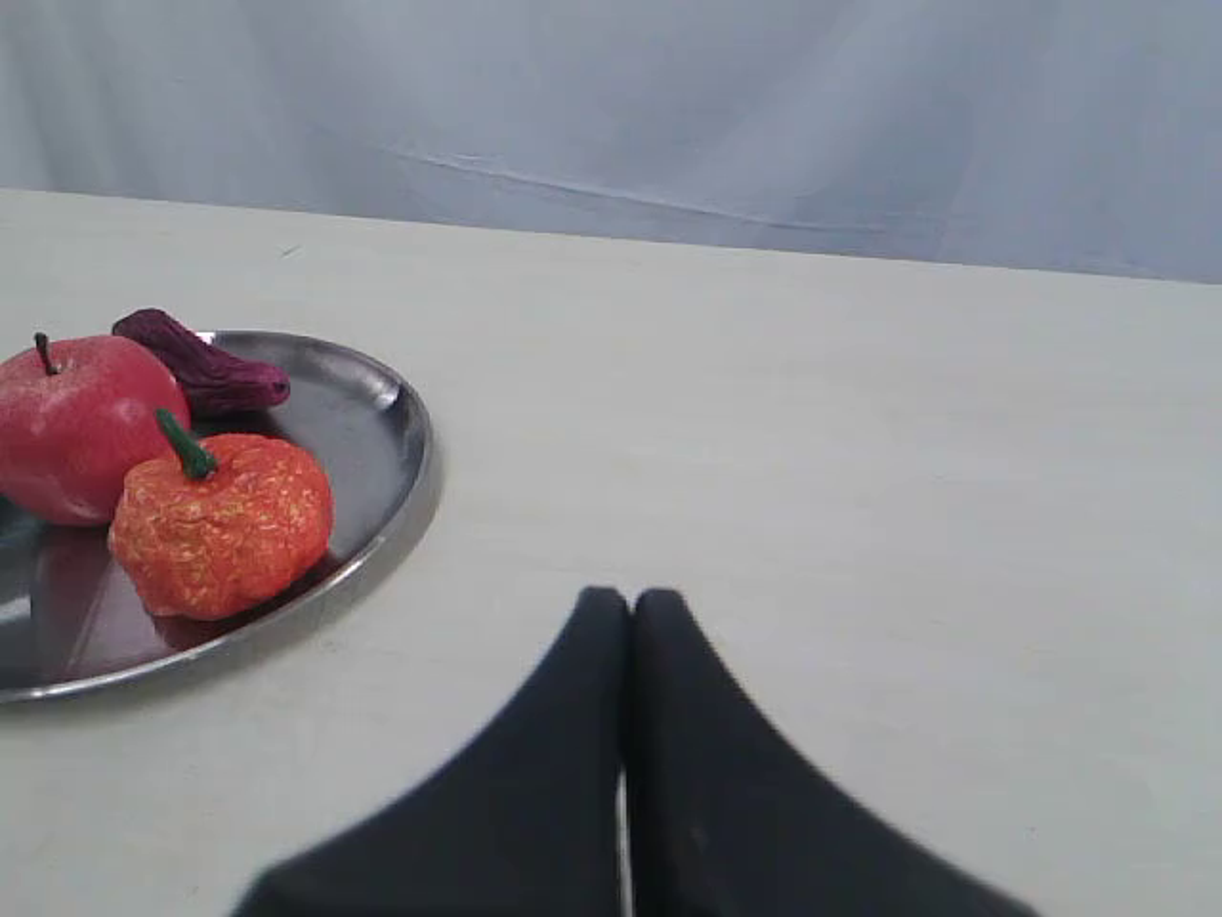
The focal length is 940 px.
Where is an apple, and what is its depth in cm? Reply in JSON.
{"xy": [83, 400], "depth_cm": 37.1}
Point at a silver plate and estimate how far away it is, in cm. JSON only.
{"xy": [79, 631], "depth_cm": 35.0}
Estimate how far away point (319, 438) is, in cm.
46.0
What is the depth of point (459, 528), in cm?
41.2
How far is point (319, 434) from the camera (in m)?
0.461
